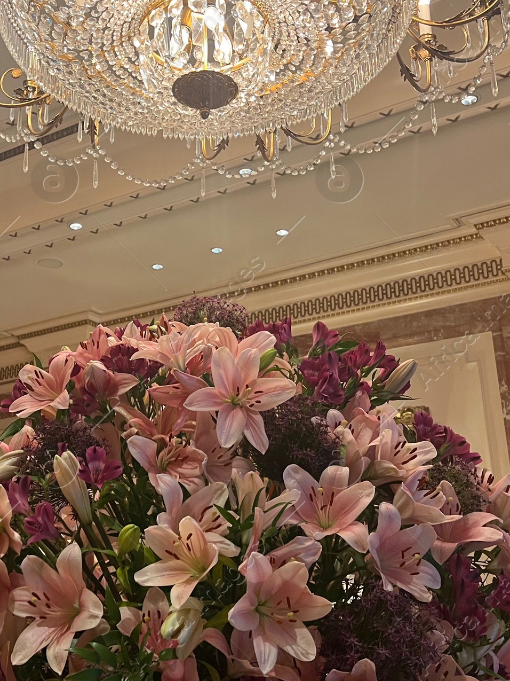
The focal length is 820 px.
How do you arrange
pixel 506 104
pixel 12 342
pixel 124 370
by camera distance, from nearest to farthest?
pixel 124 370 < pixel 506 104 < pixel 12 342

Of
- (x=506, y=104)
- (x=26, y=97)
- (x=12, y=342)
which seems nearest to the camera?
(x=26, y=97)

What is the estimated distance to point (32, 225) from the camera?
499cm

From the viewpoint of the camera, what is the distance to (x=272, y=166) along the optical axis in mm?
4017

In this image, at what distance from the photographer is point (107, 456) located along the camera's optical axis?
0.67 m

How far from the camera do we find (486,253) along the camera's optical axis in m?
5.52

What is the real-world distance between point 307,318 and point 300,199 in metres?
1.36

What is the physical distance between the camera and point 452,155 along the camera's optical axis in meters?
4.56

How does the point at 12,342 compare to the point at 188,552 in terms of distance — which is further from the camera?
the point at 12,342

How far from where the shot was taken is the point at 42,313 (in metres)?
6.64

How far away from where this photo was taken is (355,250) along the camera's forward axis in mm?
5786

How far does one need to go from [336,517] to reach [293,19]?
1505 mm

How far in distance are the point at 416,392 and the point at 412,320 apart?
514 millimetres

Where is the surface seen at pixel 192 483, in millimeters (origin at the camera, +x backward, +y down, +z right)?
(-635, 111, -49)

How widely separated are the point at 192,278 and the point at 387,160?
6.64 feet

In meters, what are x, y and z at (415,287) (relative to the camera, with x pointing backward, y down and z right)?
(-5.76, -0.37, 1.11)

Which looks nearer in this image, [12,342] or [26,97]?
[26,97]

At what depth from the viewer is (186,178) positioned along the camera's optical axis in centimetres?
457

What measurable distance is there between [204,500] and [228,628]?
92 mm

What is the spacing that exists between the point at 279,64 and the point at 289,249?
371 centimetres

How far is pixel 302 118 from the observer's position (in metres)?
2.27

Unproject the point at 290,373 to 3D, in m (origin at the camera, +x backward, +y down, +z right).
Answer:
(-0.78, 0.03, 0.03)

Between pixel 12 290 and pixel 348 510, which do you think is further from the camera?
pixel 12 290
